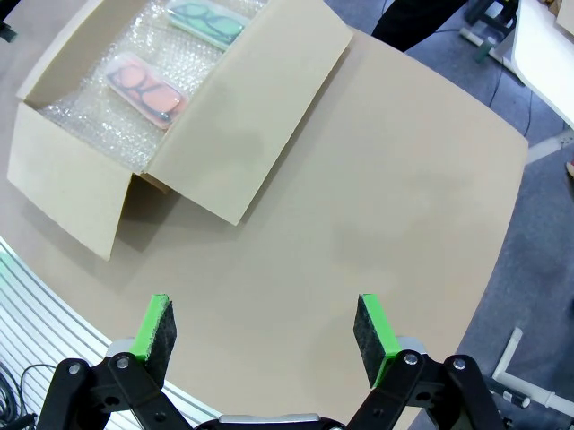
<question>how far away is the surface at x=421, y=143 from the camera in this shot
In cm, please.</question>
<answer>~43.2 centimeters</answer>
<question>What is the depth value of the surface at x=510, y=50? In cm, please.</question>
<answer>~133.9 centimeters</answer>
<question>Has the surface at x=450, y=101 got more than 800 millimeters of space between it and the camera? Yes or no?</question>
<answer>no</answer>
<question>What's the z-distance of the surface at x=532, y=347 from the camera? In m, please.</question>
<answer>~1.168 meters</answer>
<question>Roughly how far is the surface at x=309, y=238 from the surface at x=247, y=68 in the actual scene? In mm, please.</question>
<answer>~223 millimeters</answer>
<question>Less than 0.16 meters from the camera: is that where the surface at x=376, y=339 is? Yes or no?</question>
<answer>yes</answer>
